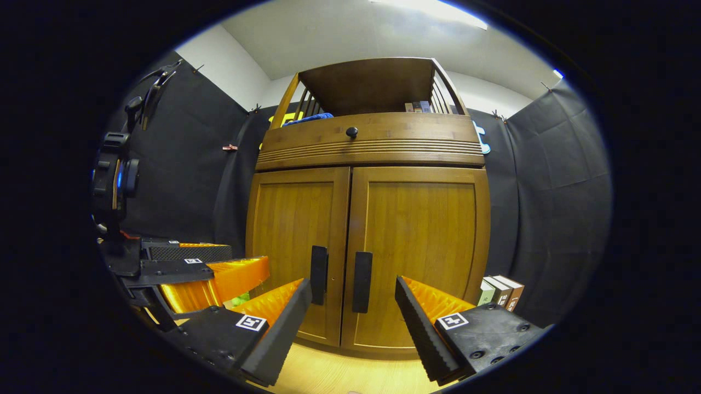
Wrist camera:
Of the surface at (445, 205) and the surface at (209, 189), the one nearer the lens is the surface at (445, 205).
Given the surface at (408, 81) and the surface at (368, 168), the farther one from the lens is the surface at (408, 81).
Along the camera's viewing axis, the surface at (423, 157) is twelve inches out.
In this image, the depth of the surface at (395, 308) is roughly eleven inches.
